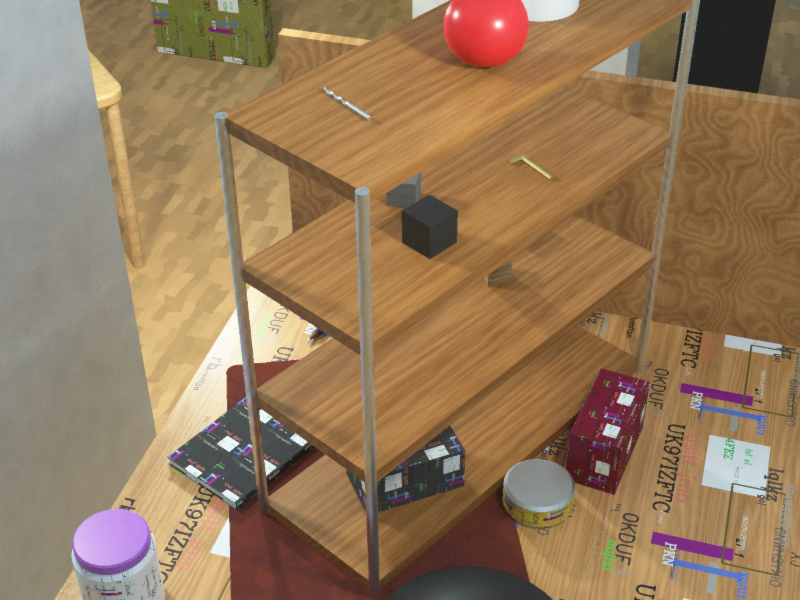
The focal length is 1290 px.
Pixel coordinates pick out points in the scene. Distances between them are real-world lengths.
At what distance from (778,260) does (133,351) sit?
1048 mm

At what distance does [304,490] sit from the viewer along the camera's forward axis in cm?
155.2

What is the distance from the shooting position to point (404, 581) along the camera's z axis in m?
1.466

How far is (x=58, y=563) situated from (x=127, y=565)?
0.737 m

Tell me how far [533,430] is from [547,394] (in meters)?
0.070

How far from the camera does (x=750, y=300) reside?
189.1cm

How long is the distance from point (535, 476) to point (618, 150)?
0.398 meters

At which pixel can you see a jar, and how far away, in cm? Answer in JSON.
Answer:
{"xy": [117, 558], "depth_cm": 135.2}

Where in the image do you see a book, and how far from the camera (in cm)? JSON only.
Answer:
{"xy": [231, 454], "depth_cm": 160.6}

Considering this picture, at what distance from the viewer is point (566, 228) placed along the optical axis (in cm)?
166.3

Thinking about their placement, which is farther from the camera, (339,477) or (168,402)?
(168,402)

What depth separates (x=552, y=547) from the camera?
1504mm

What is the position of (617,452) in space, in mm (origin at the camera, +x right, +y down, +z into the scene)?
(257, 180, 1521)

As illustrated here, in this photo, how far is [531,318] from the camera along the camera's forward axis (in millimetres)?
1523

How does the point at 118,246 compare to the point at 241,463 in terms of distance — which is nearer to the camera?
the point at 241,463

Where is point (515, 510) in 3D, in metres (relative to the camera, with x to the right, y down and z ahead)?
(0.136, 0.249, 1.521)

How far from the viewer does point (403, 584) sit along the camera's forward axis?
1463 mm

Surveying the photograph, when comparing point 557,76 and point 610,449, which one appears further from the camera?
point 610,449

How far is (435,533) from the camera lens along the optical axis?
1500 mm
